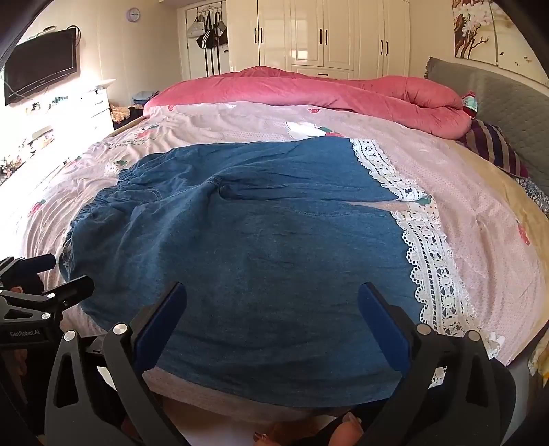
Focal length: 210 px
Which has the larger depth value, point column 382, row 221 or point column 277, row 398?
point column 382, row 221
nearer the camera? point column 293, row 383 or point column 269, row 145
point column 293, row 383
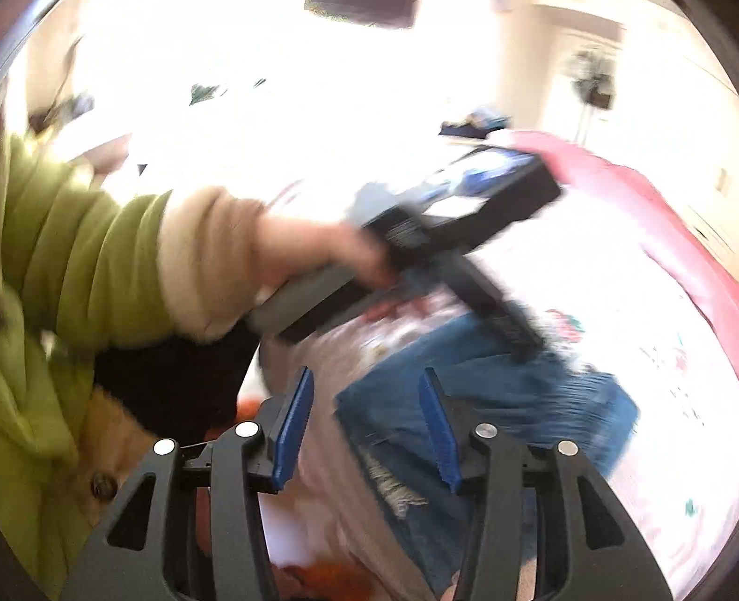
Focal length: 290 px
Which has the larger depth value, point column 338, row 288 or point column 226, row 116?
point column 226, row 116
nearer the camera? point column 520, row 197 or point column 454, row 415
point column 454, row 415
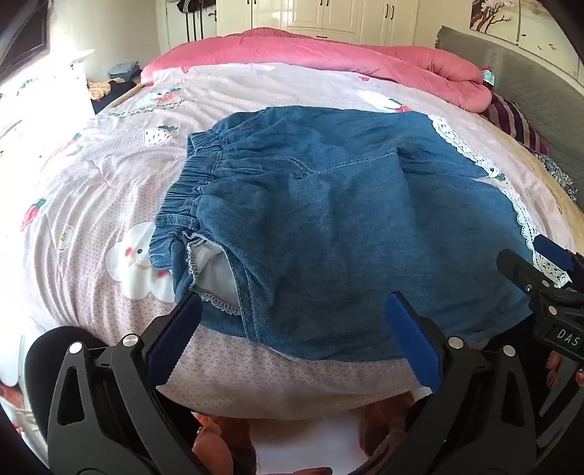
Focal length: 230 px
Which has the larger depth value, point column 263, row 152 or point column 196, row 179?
point column 263, row 152
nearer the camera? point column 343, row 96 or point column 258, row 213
point column 258, row 213
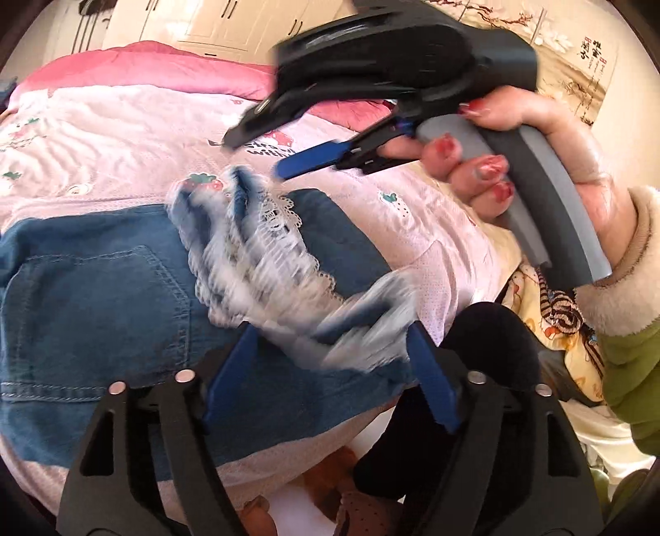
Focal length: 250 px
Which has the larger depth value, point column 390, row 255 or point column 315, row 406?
point column 390, row 255
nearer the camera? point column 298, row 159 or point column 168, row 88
point column 298, row 159
